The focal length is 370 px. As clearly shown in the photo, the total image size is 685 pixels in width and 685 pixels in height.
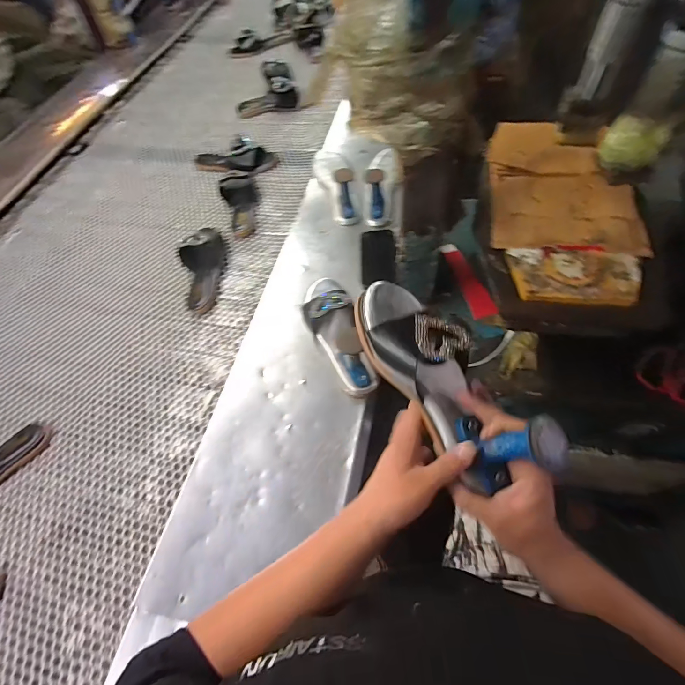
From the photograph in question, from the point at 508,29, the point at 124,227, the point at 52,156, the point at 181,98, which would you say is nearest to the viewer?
the point at 124,227

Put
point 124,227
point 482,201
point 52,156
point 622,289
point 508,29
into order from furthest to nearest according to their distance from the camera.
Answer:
point 508,29
point 52,156
point 124,227
point 482,201
point 622,289

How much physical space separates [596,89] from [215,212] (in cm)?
79.6

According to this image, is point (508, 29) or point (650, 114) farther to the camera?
point (508, 29)

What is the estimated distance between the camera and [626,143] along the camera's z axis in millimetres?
387

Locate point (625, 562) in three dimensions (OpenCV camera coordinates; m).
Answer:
(0.803, 0.624, 1.061)

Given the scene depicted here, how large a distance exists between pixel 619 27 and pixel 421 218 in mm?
315

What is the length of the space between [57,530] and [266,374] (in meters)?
0.40

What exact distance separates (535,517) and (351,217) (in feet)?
2.19

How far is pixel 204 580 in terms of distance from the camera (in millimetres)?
491

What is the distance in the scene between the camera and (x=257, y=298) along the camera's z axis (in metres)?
0.77

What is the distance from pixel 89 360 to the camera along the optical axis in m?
0.76

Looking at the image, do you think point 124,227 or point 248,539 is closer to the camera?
point 248,539

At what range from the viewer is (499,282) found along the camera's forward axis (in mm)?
546

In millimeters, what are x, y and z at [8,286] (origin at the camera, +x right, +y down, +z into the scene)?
(-808, -134, 907)

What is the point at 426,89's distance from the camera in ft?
1.32

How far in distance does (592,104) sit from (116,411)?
898 mm

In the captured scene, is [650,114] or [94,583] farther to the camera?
[94,583]

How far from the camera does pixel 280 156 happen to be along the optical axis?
3.346ft

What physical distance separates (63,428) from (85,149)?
92.4 centimetres

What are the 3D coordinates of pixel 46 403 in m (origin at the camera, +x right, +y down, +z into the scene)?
(-0.562, 0.116, 0.710)

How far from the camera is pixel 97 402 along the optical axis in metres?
0.70

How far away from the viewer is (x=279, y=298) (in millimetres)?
732
